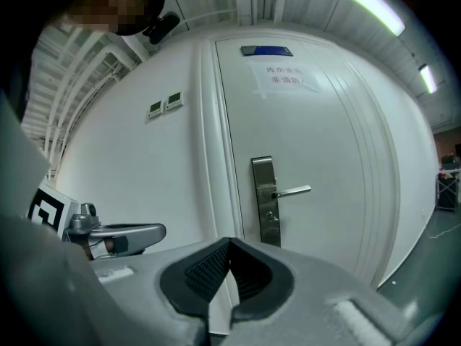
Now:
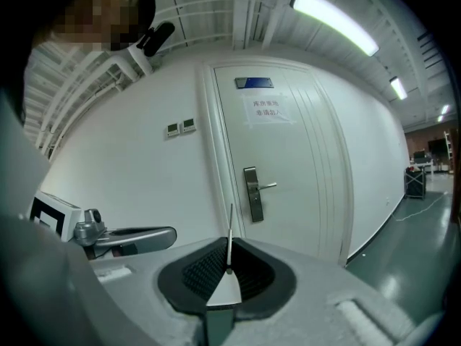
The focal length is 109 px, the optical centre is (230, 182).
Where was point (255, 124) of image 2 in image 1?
[269, 92]
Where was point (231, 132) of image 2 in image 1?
[232, 104]
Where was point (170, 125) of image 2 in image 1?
[153, 104]
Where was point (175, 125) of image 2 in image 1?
[159, 103]
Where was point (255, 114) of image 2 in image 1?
[269, 80]
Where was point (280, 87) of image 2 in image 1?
[301, 57]
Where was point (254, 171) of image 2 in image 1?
[269, 164]
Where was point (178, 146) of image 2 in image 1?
[158, 129]
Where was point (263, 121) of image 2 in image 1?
[282, 90]
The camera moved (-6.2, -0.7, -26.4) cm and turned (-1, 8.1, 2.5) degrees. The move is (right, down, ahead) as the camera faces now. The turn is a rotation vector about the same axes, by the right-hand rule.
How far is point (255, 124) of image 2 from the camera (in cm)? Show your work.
In image 1: (269, 92)
Lens distortion: too large to triangulate
Depth by eye ≈ 63.2 cm
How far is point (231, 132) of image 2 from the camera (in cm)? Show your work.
In image 1: (232, 104)
Lens distortion: too large to triangulate
Depth by eye ≈ 63.1 cm
